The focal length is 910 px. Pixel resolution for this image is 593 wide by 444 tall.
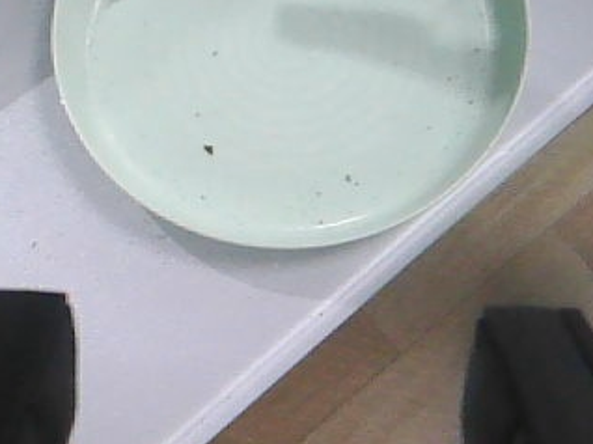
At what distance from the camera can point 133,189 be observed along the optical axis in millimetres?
333

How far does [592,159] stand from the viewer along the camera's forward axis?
1174 millimetres

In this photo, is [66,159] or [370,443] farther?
[370,443]

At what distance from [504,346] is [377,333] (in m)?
1.026

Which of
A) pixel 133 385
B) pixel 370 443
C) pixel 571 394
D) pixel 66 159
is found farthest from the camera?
pixel 370 443

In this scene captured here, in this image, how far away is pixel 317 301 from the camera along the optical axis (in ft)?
1.127

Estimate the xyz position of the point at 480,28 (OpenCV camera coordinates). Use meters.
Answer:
(0.074, -0.078, 0.364)

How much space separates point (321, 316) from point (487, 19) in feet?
0.446

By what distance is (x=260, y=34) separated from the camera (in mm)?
367

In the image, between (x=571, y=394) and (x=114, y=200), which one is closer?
(x=571, y=394)

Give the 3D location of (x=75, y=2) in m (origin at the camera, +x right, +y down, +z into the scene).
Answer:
(-0.089, -0.088, 0.360)

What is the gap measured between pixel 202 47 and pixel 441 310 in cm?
80.8

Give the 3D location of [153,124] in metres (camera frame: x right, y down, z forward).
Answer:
(-0.056, -0.038, 0.357)

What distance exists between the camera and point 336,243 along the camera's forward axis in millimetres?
346

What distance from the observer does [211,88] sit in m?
0.361

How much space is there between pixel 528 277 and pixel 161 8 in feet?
2.788

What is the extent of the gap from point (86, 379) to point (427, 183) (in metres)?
0.145

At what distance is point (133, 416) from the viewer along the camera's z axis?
0.335 meters

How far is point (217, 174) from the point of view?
350mm

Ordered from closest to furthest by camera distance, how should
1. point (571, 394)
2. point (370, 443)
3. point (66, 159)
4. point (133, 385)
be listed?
1. point (571, 394)
2. point (133, 385)
3. point (66, 159)
4. point (370, 443)

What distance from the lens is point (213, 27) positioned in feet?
1.208

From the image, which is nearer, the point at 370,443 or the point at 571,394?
the point at 571,394

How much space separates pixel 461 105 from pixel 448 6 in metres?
0.044
